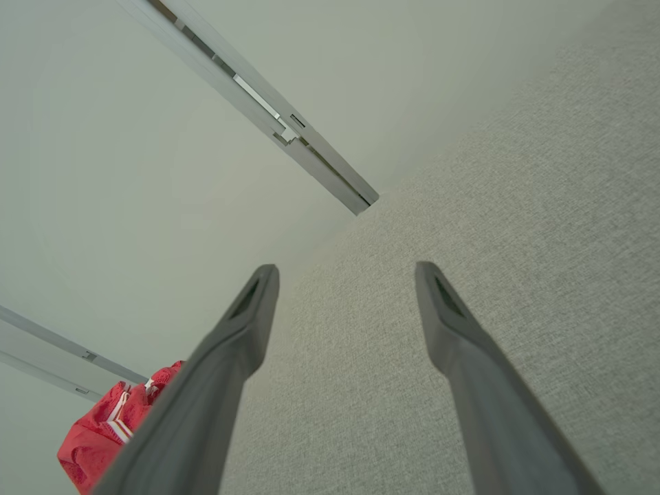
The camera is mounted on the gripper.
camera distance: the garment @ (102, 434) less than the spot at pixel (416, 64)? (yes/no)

yes

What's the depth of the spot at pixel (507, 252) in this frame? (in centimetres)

23.1 centimetres

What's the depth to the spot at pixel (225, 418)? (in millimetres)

70 millimetres

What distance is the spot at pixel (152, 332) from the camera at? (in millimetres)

1047 millimetres

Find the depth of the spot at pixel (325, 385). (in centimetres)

28.8 centimetres

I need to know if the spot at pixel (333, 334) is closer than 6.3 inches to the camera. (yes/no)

no

